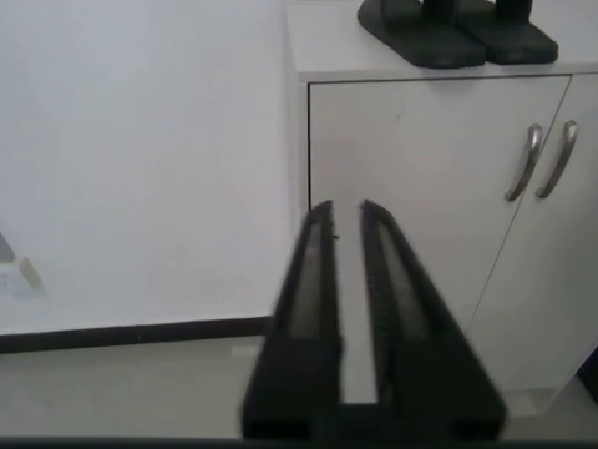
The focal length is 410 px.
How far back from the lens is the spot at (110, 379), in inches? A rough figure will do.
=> Approximately 34 in.
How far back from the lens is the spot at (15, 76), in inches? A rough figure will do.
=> Approximately 22 in.
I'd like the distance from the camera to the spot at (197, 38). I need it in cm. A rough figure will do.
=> Approximately 55 cm.
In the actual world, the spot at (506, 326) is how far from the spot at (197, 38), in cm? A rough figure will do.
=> Approximately 60 cm.
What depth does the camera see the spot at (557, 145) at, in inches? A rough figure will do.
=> Approximately 15 in.
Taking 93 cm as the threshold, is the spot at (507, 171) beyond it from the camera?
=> No.
